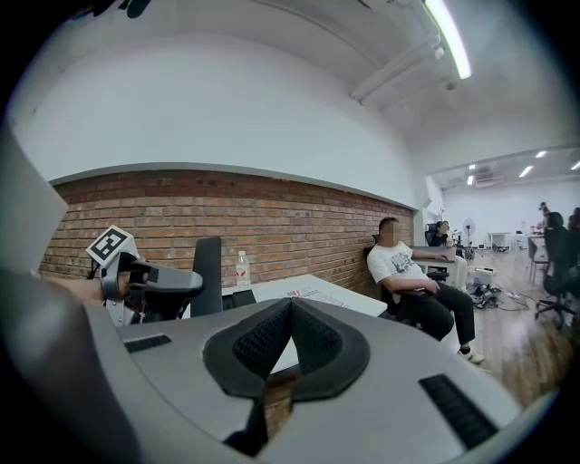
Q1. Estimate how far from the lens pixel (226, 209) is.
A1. 76.9 cm.

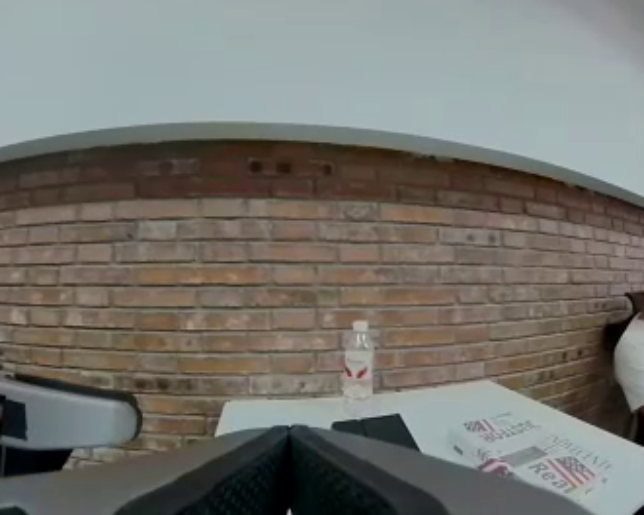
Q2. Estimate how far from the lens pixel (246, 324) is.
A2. 73.6 cm.

